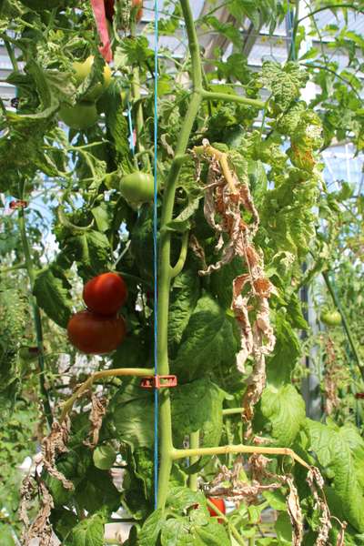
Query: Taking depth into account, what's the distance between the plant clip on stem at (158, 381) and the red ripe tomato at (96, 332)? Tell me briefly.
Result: approx 15.5 centimeters
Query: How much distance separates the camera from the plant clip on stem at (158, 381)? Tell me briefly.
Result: The plant clip on stem at (158, 381) sits about 107.4 centimeters away.
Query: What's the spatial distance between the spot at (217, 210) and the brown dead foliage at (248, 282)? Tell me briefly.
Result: approx 9.6 centimeters
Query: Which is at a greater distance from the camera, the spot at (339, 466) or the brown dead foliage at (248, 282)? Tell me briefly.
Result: Probably the spot at (339, 466).
